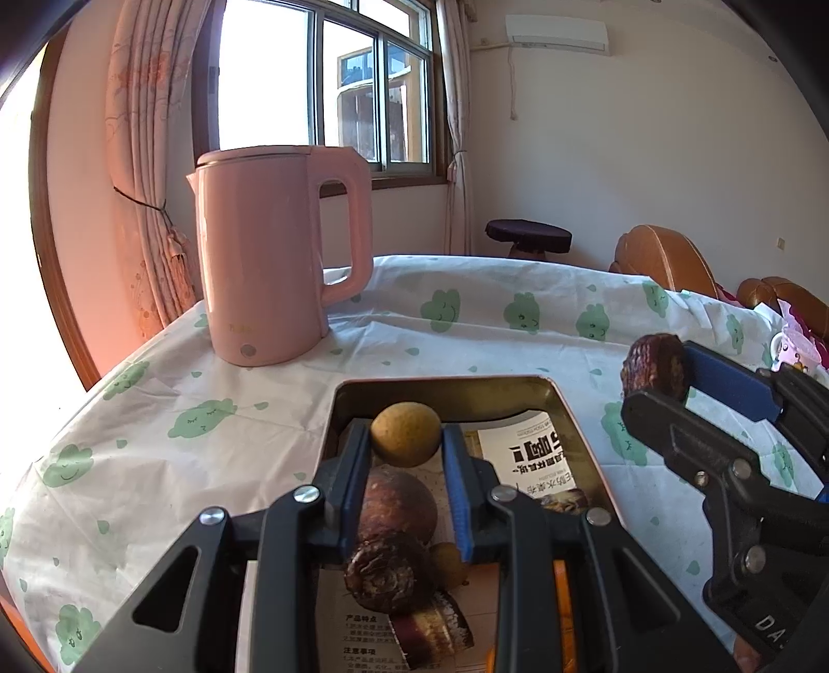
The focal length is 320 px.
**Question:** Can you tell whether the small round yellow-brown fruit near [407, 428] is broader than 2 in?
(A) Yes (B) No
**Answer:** B

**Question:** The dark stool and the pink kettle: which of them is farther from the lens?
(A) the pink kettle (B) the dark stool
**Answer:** B

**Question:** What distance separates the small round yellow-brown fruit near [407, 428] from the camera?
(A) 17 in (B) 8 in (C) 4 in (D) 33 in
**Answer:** C

